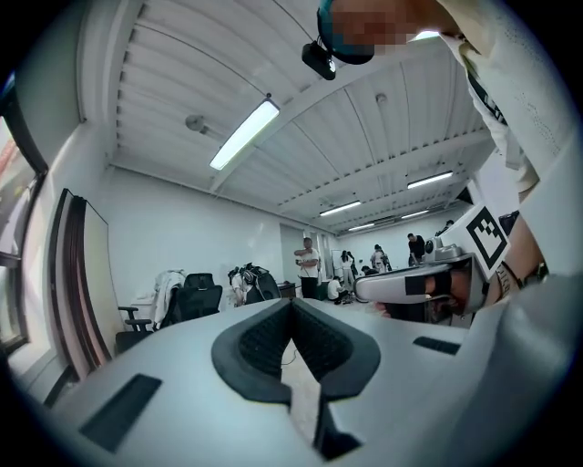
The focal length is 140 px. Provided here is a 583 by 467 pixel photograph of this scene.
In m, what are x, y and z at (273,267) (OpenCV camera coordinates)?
(-0.453, 0.985, 3.764)

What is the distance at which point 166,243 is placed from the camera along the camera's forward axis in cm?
194.6

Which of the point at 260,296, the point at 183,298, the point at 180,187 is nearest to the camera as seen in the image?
the point at 183,298

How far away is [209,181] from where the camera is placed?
101.77 inches

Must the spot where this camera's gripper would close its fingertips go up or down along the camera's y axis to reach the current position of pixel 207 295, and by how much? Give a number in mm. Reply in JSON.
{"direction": "down", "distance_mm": 660}

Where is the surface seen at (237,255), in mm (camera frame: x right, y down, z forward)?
(-1208, 536, 3024)

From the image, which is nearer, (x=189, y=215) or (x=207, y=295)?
(x=207, y=295)

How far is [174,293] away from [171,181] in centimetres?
212.2

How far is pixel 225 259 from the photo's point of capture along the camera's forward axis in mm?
2774

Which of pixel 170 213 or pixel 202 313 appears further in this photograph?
pixel 170 213

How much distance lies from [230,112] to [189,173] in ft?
5.163

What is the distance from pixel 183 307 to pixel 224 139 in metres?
2.292

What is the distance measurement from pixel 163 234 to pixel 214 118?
81.38 inches

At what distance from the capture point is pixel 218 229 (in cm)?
281.6

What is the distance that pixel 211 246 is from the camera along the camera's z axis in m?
2.617

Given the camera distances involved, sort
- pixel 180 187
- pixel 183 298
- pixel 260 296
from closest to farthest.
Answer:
pixel 183 298, pixel 260 296, pixel 180 187

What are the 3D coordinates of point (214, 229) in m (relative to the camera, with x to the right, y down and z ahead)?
(-1.621, -0.068, 2.747)

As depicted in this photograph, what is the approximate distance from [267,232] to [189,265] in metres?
2.212

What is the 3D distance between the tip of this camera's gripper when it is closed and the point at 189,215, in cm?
305.5

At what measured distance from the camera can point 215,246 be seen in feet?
8.765

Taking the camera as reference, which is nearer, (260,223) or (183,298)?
(183,298)

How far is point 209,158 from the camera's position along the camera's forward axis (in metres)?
2.012

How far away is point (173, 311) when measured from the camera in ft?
3.749

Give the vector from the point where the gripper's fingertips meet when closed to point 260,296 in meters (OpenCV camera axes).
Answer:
(-0.416, 0.828, 1.651)

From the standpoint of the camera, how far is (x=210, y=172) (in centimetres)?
234.0

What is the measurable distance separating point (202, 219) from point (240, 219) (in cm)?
92.3
